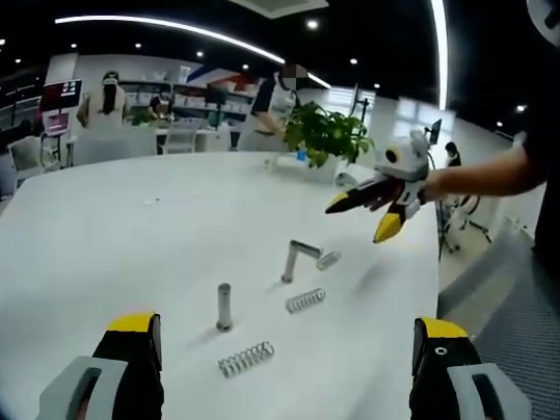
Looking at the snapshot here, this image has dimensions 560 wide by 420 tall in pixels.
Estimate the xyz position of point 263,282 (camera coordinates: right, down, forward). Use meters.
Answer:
(-0.023, 0.095, 0.278)

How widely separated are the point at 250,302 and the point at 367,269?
207mm

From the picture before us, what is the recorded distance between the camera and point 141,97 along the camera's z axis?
11.418 ft

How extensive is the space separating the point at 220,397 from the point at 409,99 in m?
5.33

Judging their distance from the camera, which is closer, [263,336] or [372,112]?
[263,336]

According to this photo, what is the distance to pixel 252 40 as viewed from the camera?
138.63 inches

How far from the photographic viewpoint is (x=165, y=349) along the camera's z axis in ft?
0.51

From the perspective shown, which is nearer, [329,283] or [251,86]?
[329,283]

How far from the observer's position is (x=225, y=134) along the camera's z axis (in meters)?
3.17

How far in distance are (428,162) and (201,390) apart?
0.41 meters

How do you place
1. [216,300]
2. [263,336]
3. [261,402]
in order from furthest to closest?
[216,300], [263,336], [261,402]

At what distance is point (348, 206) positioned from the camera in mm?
357

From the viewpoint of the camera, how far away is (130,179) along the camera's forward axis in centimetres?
58.2

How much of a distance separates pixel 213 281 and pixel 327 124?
0.76 meters

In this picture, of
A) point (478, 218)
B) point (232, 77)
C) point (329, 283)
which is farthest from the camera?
point (232, 77)

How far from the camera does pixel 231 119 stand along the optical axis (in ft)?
15.35

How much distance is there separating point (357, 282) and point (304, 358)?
0.16 meters

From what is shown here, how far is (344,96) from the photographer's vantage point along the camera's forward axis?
4.62 meters

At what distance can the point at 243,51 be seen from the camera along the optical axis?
4224 mm

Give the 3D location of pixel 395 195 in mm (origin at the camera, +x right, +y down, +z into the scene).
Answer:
(199, -26, 343)

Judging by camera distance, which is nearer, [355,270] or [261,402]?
[261,402]

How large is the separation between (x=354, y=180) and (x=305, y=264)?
68.8 centimetres

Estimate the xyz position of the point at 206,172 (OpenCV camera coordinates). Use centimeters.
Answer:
(-27.3, -14.0, 77.3)
